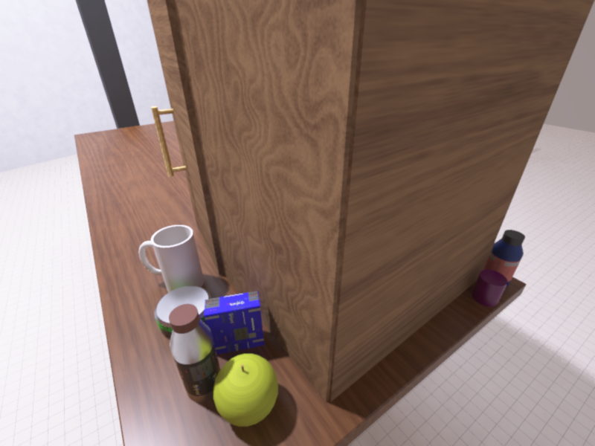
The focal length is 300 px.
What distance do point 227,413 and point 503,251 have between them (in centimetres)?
48.8

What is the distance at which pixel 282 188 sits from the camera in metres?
0.29

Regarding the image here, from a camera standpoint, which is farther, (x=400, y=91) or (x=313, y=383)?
(x=313, y=383)

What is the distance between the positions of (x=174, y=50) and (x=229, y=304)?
334 mm

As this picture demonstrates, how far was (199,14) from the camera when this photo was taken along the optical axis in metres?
0.31

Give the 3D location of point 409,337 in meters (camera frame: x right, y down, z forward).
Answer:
(0.168, 0.173, 0.452)

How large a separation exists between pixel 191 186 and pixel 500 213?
1.788 feet

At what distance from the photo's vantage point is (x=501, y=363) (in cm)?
106.2

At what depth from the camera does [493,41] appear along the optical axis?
25.1cm

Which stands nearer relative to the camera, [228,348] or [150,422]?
[150,422]

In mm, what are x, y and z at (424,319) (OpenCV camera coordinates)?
(195, 148, 461)

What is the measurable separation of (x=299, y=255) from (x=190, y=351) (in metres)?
0.16

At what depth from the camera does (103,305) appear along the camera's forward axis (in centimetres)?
51.4

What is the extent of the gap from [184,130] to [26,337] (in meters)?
1.27

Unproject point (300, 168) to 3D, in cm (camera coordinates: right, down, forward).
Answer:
(0.2, -4.6, 25.4)

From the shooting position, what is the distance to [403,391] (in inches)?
15.47

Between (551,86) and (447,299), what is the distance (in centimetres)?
32.6

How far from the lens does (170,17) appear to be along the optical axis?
358 millimetres

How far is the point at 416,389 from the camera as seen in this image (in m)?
0.99

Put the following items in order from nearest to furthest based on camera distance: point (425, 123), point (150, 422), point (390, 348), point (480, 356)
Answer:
point (425, 123), point (150, 422), point (390, 348), point (480, 356)

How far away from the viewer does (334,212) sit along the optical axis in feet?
0.77

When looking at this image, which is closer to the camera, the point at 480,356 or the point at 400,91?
the point at 400,91

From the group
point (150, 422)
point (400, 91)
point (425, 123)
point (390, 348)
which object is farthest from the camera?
point (390, 348)
